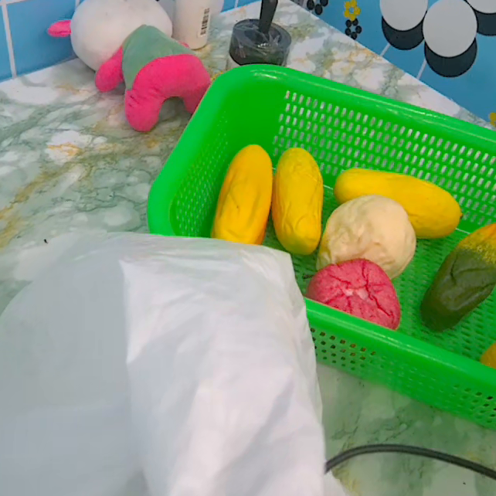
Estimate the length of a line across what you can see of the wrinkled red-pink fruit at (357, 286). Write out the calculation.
Actual size ≈ 6.0 cm
Edges: (318, 272), (399, 301)
Apparent size = √((399 − 318)² + (301 − 272)²) = 86 px
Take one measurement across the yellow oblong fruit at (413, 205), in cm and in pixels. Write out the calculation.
Actual size ≈ 11.6 cm
Edges: (341, 174), (458, 225)
Apparent size = √((458 − 341)² + (225 − 174)²) = 128 px
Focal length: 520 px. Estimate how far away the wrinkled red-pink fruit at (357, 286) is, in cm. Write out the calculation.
Distance from the camera = focal length × actual size ÷ apparent size = 520 × 6.0 ÷ 86 = 36.3 cm
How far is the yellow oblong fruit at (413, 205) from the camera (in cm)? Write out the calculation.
Distance from the camera = focal length × actual size ÷ apparent size = 520 × 11.6 ÷ 128 = 47.1 cm
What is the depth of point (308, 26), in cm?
78.8
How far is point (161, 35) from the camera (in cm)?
57.3
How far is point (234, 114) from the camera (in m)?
0.494
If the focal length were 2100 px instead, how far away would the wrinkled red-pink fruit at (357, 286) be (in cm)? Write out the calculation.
Distance from the camera = focal length × actual size ÷ apparent size = 2100 × 6.0 ÷ 86 = 146.5 cm
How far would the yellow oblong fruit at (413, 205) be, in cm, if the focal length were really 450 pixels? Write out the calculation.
Distance from the camera = focal length × actual size ÷ apparent size = 450 × 11.6 ÷ 128 = 40.8 cm
